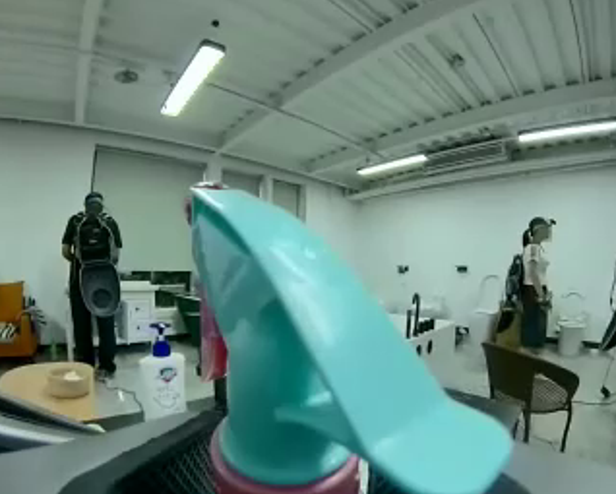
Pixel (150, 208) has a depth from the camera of three hundred sixty-three centimetres.
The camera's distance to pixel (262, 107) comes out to two hundred ninety-one centimetres.
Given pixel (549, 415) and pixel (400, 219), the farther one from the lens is pixel (400, 219).
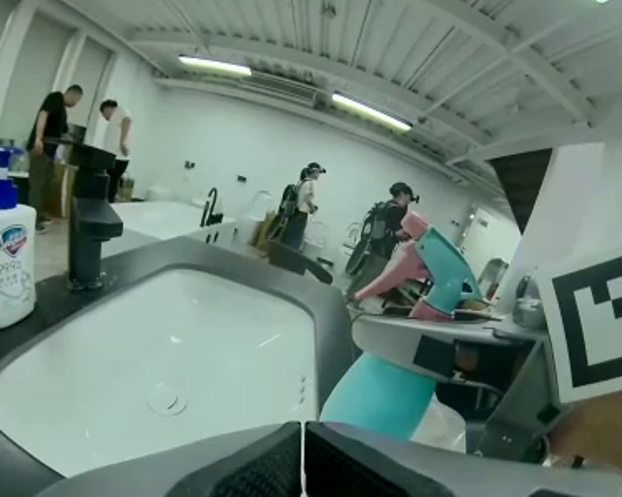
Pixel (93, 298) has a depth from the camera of twenty-five centimetres.
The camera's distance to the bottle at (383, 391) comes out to sixteen centimetres.
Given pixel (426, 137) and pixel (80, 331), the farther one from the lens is pixel (426, 137).
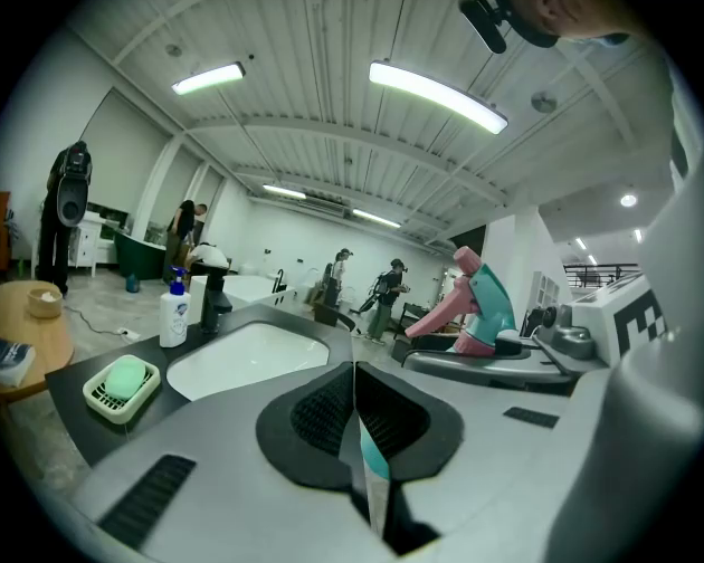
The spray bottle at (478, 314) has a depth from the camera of eleven centimetres.
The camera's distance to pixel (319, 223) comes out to four hundred sixty-two centimetres.
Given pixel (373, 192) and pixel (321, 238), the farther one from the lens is pixel (321, 238).
